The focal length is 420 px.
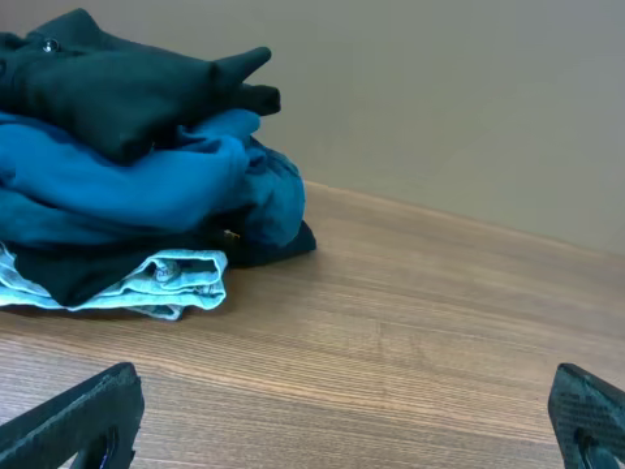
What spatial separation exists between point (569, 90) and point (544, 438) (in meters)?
0.440

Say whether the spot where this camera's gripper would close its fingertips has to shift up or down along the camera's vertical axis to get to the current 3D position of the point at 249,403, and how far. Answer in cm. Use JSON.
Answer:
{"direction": "down", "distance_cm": 7.9}

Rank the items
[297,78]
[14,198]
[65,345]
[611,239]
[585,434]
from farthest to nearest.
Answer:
[611,239], [297,78], [65,345], [14,198], [585,434]

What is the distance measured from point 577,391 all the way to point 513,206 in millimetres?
601

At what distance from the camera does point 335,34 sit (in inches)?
20.48

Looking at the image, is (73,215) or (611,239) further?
(611,239)

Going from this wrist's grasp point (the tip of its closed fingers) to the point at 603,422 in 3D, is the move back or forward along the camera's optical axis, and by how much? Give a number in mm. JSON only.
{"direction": "back", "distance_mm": 23}

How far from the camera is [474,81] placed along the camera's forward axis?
0.532 metres

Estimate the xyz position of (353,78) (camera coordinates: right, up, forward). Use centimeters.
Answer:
(5.4, 20.2, 54.5)

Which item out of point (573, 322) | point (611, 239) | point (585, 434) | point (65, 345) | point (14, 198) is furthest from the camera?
point (611, 239)

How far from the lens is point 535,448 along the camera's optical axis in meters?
0.299

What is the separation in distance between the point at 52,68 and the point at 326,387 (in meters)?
0.299

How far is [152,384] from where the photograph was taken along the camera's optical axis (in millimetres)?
284

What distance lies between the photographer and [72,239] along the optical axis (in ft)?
0.913

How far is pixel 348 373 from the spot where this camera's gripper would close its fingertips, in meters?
0.243

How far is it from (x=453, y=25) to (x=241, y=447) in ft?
1.647

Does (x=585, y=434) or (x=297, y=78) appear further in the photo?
(x=297, y=78)

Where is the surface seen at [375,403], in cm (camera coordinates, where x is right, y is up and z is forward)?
(4.7, -12.4, 30.7)

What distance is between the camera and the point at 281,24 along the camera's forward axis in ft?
1.707

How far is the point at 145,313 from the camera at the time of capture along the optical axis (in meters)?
0.330

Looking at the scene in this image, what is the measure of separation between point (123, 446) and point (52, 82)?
0.948 feet

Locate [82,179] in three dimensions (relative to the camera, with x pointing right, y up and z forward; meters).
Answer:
(-0.141, 0.034, 0.273)

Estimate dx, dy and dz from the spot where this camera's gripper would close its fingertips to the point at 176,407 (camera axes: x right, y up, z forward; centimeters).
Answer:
(-9.3, -7.5, 17.9)

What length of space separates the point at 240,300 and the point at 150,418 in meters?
0.127

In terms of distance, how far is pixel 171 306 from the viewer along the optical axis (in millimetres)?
325

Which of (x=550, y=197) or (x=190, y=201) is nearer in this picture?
(x=190, y=201)

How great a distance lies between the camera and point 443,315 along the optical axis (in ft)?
1.354
